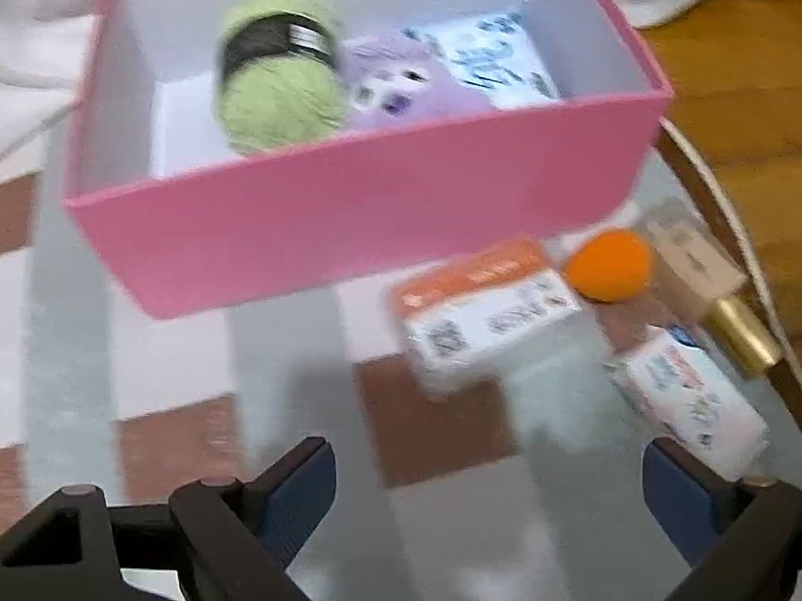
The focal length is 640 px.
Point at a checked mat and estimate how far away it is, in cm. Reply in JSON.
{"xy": [177, 371], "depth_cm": 31.0}
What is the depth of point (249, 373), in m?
0.314
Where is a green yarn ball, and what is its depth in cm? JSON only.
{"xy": [280, 88], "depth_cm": 33.0}
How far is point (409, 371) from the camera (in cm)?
32.2
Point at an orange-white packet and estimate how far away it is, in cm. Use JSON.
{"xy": [485, 311], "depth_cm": 30.5}
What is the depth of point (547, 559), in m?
0.280
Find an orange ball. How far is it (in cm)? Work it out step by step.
Location: (610, 266)
Opposite edges: (576, 292), (648, 244)
Apparent size = √((648 - 576)² + (292 - 244)²) = 87 px
Physical size ≈ 4.6 cm
Depth = focal length × physical size / apparent size = 640 × 4.6 / 87 = 33.8 cm
